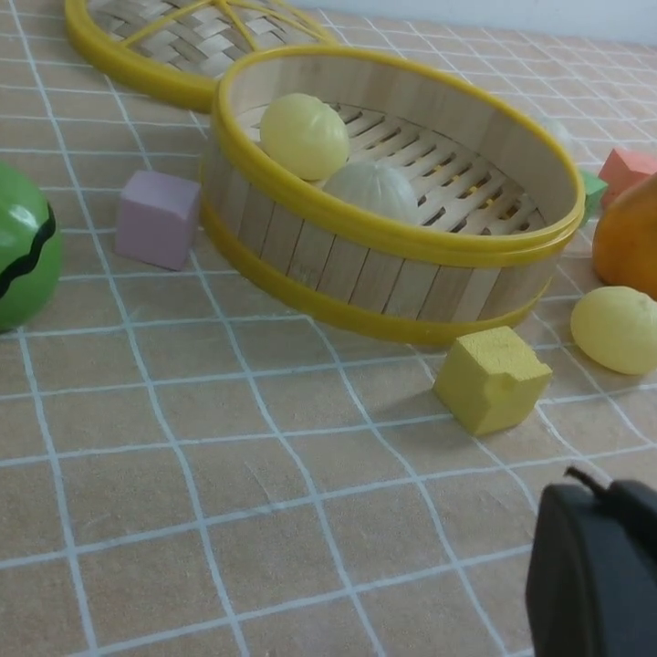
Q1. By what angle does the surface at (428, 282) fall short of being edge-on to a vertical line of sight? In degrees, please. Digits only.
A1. 4

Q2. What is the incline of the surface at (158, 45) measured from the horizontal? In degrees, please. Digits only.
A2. 12

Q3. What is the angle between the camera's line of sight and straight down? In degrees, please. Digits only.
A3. 53

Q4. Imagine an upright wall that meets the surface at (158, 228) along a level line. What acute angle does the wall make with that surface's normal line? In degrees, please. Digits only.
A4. 89

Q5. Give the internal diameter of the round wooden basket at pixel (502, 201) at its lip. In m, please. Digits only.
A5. 0.210

